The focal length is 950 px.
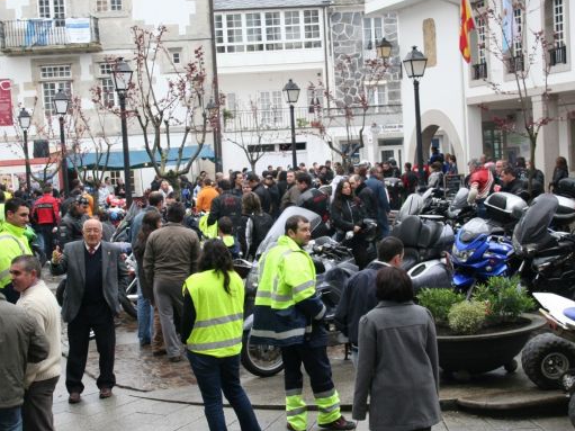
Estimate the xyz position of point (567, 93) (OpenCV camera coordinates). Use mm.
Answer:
(7654, -3318, 26029)

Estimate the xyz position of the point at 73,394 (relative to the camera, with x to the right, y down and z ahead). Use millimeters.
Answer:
(-2177, 1822, 9606)

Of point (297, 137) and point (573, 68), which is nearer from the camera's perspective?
point (573, 68)

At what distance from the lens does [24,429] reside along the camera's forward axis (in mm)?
6672

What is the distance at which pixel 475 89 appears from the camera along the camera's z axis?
94.7 feet

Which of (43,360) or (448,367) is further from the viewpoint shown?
(448,367)

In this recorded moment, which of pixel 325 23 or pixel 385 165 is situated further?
pixel 325 23

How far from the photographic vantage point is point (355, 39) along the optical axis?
49425 mm

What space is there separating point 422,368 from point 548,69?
786 inches

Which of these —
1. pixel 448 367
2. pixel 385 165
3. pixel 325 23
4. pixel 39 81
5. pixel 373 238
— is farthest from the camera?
pixel 325 23

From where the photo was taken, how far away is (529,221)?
11.2 metres

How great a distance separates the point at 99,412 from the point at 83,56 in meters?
33.9

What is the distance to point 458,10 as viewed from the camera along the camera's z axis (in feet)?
95.4

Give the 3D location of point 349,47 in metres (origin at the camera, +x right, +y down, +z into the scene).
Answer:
(3.20, -8.68, 49.32)

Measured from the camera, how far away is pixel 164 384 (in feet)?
33.5

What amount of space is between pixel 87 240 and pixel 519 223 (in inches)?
204

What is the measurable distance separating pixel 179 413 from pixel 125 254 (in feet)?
22.2

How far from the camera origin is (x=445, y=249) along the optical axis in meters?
11.9

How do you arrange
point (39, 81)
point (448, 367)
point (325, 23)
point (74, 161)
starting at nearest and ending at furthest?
point (448, 367) < point (74, 161) < point (39, 81) < point (325, 23)

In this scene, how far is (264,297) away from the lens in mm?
8017

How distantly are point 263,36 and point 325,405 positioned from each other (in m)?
42.5

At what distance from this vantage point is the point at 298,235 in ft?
26.3

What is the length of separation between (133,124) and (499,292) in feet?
110
